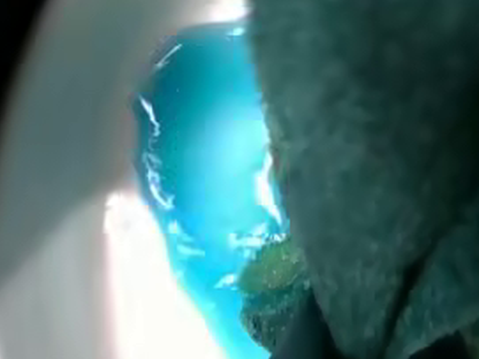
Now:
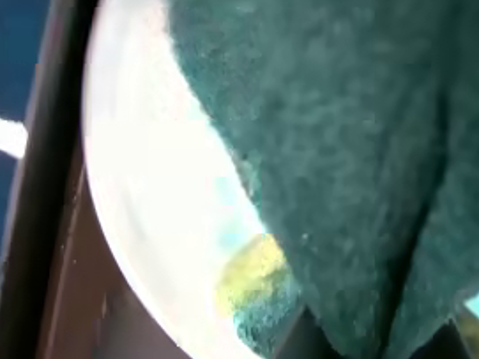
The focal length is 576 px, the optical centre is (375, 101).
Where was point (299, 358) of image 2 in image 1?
on the gripper
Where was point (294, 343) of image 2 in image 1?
on the gripper
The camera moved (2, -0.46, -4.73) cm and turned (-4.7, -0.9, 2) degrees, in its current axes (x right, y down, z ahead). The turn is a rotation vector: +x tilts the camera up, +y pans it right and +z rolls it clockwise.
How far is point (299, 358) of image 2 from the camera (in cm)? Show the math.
In image 1: it moves with the camera, so can't triangulate
Depth ~ 6.7 cm
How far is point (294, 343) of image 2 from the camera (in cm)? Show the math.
In image 1: it moves with the camera, so can't triangulate
Depth ~ 7.0 cm
